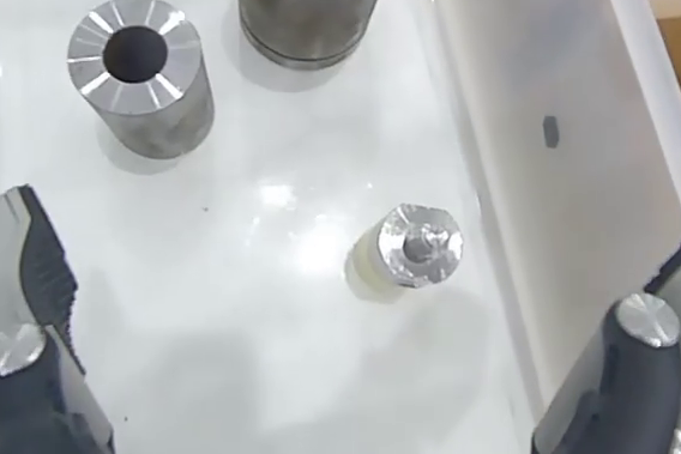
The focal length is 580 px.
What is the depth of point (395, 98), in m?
0.23
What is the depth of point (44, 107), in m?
0.21
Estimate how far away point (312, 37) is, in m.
0.20
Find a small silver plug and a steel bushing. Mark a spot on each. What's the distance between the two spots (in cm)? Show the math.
Small silver plug: at (408, 248), depth ~ 16.4 cm
Steel bushing: at (136, 72), depth ~ 17.8 cm
Difference across the image ~ 9.8 cm
Depth difference = 17.8 - 16.4 = 1.4 cm
Total distance = sqrt(difference across the image**2 + depth difference**2) = sqrt(9.8**2 + 1.4**2) = 9.9 cm
